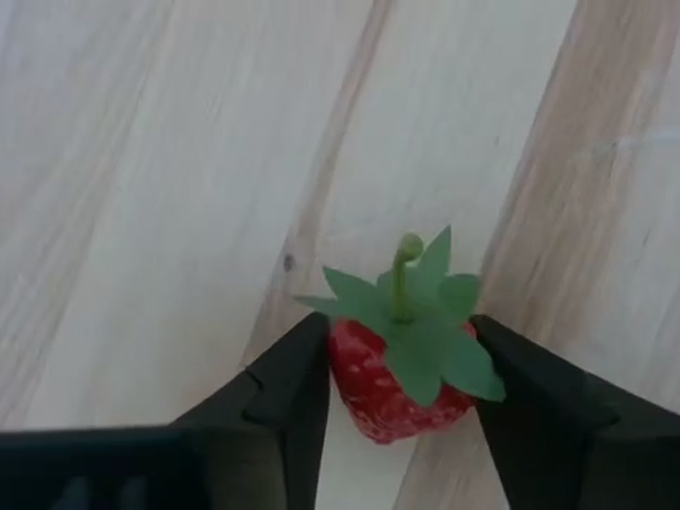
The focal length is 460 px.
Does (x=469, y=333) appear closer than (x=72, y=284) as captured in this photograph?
Yes

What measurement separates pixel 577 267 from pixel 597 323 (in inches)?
0.59

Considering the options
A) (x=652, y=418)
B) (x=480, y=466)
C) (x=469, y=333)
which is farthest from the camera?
(x=480, y=466)

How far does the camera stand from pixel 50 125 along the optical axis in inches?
4.68

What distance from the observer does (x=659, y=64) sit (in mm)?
109

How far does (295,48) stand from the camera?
11.5cm

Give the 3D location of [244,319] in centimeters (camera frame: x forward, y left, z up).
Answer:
(11.6, 2.4, -1.6)

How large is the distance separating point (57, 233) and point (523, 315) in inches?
4.67

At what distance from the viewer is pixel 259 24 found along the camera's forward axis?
0.378 ft

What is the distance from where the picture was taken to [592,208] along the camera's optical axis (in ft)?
0.361

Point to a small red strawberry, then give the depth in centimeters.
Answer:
[395,371], 8.5 centimeters

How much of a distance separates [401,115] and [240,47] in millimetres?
44

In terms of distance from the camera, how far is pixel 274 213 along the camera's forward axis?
0.378 ft

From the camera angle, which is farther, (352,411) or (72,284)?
(72,284)

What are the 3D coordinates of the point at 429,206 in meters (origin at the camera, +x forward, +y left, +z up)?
(0.113, -0.022, 0.012)

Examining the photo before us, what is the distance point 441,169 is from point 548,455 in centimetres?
6.9

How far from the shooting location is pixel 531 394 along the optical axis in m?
0.072

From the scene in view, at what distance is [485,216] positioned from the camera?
11.2 cm
